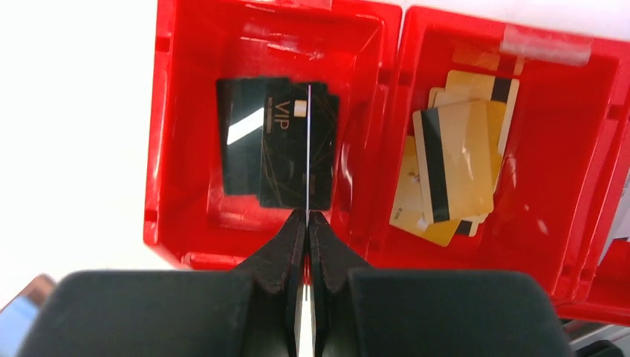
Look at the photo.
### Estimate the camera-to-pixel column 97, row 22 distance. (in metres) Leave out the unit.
0.231

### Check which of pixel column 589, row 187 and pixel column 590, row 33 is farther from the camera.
pixel column 590, row 33

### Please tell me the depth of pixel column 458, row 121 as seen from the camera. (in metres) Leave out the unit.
0.234

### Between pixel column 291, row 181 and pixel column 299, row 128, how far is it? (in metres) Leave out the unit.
0.039

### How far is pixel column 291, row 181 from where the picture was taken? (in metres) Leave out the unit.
0.242

